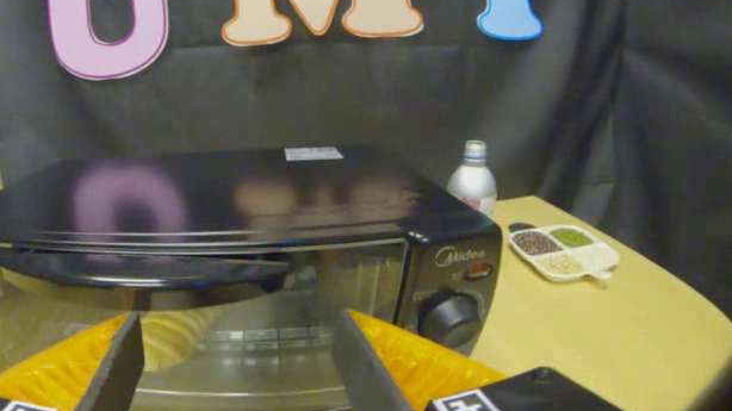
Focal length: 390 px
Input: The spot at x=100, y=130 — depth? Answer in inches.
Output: I'd say 23.9 in.
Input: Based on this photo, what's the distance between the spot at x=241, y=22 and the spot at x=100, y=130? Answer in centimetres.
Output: It's about 36.6 cm.
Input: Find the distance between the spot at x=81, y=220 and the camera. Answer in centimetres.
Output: I'd estimate 16.9 cm.
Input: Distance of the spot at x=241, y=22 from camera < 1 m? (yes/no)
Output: Yes
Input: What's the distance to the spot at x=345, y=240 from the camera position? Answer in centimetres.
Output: Roughly 17.2 cm.
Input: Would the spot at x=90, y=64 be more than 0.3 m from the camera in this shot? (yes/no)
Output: Yes
